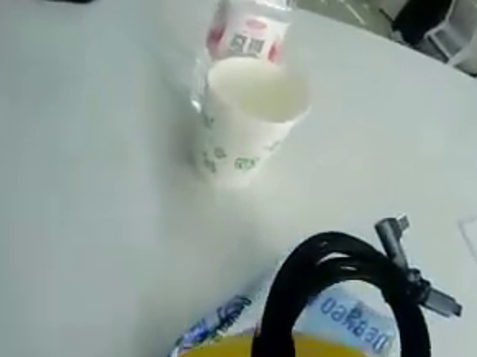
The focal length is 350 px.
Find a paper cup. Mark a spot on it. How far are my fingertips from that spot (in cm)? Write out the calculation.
Where the fingertips would meet: pixel (303, 327), depth: about 12.8 cm
Paper cup: pixel (256, 100), depth: about 24.5 cm
Forward = object depth - fingertip depth = 24.5 - 12.8 = 11.7 cm
Right of the fingertips: about -2.4 cm
Down from the fingertips: about -11.7 cm
Straight-line distance = sqrt(forward^2 + right^2 + down^2) = sqrt(11.7^2 + (-2.4)^2 + (-11.7)^2) = 16.7 cm
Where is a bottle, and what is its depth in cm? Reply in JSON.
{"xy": [253, 18], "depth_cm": 23.0}
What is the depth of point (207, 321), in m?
0.195
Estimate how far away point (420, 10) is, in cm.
290.2
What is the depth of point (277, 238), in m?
0.262
